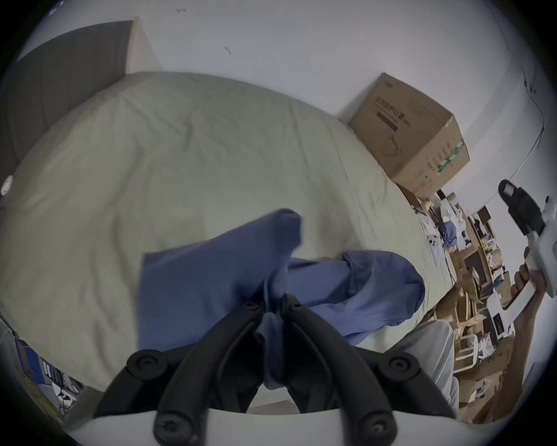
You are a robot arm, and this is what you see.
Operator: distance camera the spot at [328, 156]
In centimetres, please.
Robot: 51.6 cm.
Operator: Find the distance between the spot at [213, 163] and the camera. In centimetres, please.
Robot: 29.7 cm.
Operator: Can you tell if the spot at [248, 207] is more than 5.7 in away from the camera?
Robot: Yep.
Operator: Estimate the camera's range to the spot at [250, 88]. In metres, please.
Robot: 0.681 m.
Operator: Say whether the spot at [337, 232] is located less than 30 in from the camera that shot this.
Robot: Yep.
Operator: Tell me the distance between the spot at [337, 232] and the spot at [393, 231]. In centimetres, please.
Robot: 26.5 cm.
